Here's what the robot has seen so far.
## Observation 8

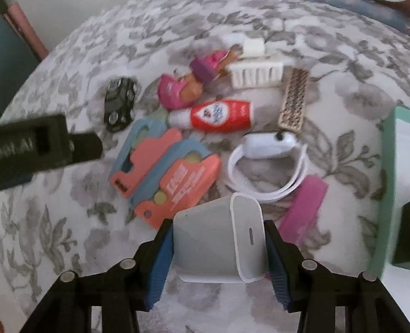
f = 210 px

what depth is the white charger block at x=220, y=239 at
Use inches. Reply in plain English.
Measured from the camera, the white charger block at x=220, y=239 is 3.6 inches away.
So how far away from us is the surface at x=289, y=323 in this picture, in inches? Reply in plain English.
Looking through the camera, the surface at x=289, y=323 is about 4.2 inches away.
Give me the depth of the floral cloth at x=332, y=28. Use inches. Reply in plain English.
The estimated depth of the floral cloth at x=332, y=28 from the camera is 8.8 inches.
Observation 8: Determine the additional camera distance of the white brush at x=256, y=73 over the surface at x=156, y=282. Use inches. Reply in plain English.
The front-to-back separation from the surface at x=156, y=282 back to the white brush at x=256, y=73 is 4.1 inches.
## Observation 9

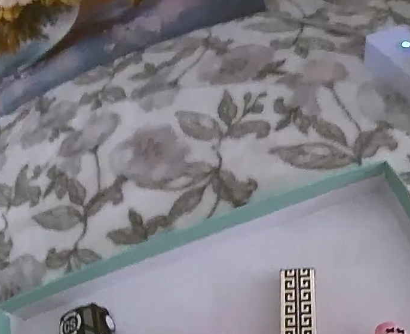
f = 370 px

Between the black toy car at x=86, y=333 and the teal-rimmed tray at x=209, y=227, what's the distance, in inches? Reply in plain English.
As the crow flies, the black toy car at x=86, y=333 to the teal-rimmed tray at x=209, y=227 is 3.9 inches.
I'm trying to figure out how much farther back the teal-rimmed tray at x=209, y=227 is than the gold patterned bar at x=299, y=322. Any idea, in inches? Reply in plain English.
The depth of the teal-rimmed tray at x=209, y=227 exceeds that of the gold patterned bar at x=299, y=322 by 1.7 inches.
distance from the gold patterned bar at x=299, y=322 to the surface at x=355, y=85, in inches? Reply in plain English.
Measured point to point, the gold patterned bar at x=299, y=322 and the surface at x=355, y=85 are 8.4 inches apart.
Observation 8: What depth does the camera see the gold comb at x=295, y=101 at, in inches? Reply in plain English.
The camera's distance to the gold comb at x=295, y=101 comes out to 6.6 inches.
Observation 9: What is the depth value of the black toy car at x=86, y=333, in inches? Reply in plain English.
From where the picture was taken, the black toy car at x=86, y=333 is about 7.6 inches away.
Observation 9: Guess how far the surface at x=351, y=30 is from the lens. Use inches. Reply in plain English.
The distance between the lens and the surface at x=351, y=30 is 13.9 inches.
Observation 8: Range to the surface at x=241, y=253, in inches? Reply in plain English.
Looking through the camera, the surface at x=241, y=253 is about 3.3 inches away.
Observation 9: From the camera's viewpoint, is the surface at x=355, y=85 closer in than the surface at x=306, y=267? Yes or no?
No.
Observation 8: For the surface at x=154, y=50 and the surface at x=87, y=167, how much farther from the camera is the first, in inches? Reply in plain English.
Seen from the camera, the surface at x=154, y=50 lies further off than the surface at x=87, y=167 by about 2.7 inches.
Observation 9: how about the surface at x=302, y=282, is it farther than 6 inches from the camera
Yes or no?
Yes.
